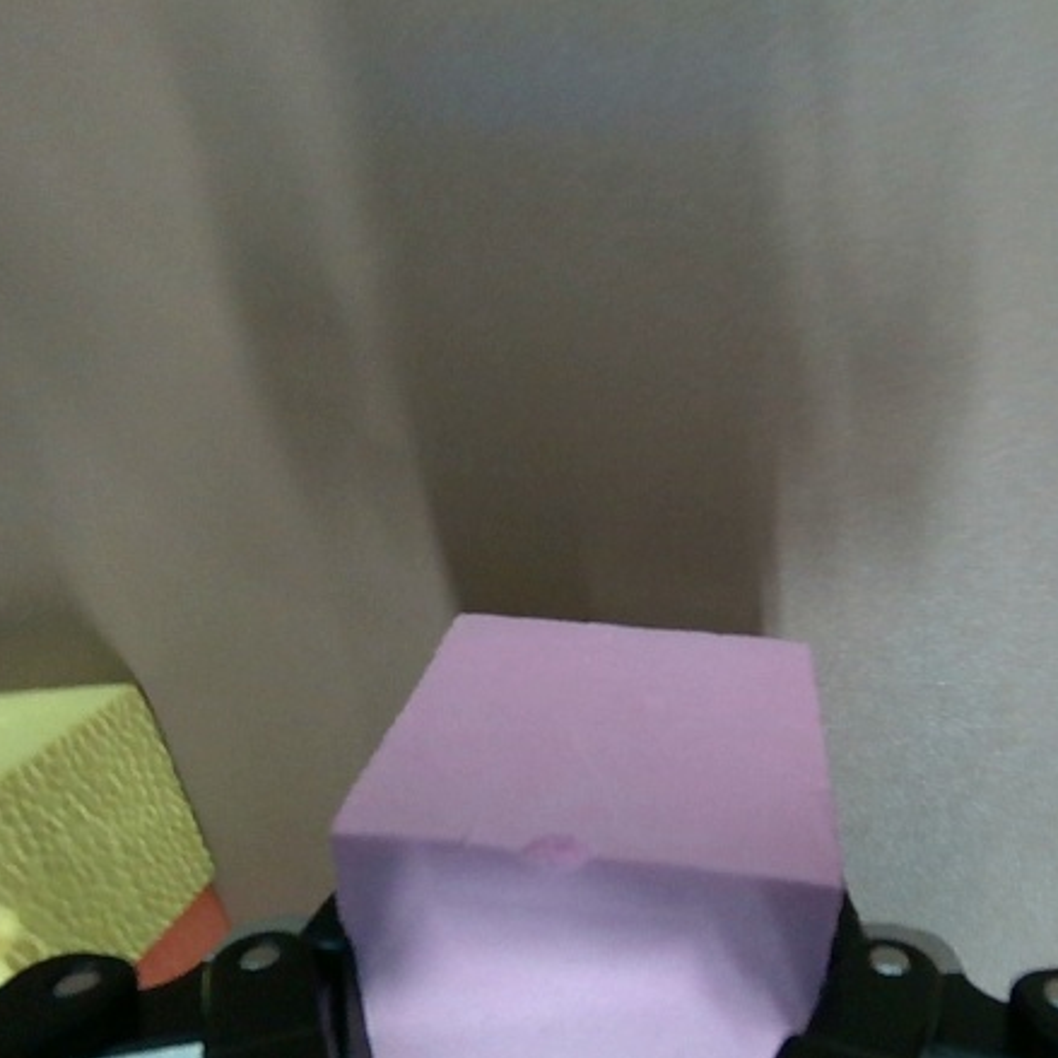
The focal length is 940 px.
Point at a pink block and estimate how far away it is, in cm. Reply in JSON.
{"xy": [589, 861], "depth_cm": 11.0}
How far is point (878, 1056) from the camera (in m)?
0.090
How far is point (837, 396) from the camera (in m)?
0.181
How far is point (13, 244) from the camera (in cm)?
19.9
